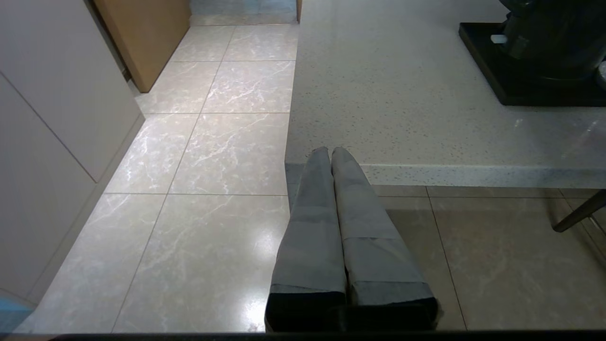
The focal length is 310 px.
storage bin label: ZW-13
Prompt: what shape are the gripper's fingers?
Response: they're long and narrow, tapering to rounded tips.

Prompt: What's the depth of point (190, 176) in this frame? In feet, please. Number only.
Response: 4.9

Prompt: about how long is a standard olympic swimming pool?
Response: 50 meters

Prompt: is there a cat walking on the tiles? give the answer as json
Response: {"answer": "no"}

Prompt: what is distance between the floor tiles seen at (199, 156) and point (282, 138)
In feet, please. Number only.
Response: 1.4

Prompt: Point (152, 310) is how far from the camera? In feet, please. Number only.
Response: 3.5

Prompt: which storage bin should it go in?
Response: it should go in storage bin ZW-13.

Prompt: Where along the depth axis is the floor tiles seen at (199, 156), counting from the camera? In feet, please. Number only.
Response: 5.2

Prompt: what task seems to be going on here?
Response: it's not clear, but the empty gripper seems to be moving around near a speckled countertop.

